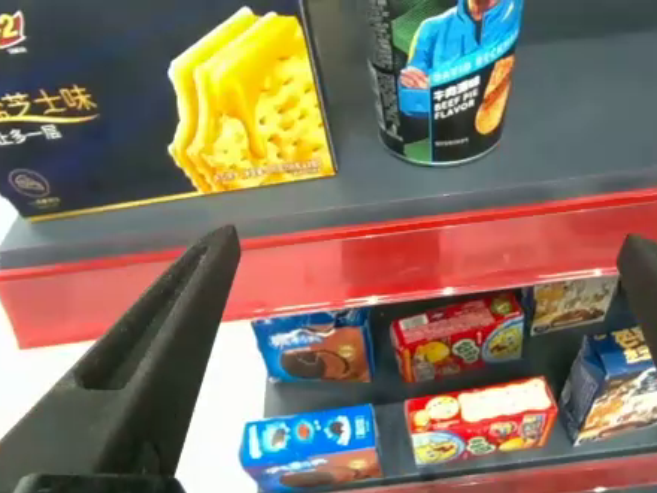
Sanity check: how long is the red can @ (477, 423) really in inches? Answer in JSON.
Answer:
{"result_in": 6.3}
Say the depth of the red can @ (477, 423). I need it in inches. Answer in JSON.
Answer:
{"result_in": 20.6}
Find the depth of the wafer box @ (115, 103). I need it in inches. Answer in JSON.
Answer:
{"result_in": 9.0}
